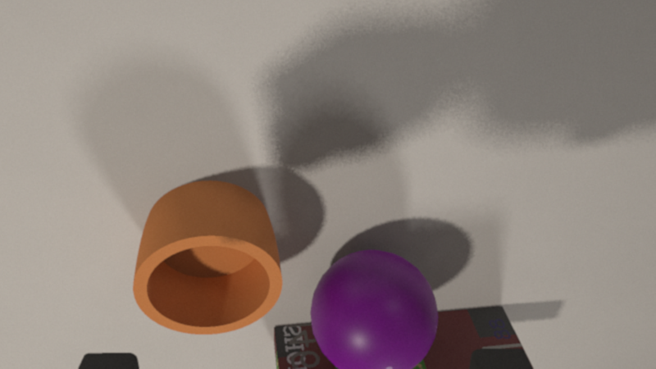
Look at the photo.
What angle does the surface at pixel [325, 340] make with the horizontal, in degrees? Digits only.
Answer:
63
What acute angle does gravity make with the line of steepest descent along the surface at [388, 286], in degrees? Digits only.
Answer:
14
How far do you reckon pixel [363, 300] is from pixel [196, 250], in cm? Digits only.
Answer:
5.2
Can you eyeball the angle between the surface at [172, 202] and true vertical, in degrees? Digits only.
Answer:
5
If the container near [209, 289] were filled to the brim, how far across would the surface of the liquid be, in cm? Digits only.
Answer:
3.3
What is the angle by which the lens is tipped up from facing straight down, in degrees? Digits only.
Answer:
40
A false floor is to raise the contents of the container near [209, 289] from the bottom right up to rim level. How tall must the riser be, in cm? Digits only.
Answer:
1.8
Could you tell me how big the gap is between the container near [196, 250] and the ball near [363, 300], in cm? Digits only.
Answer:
1.5
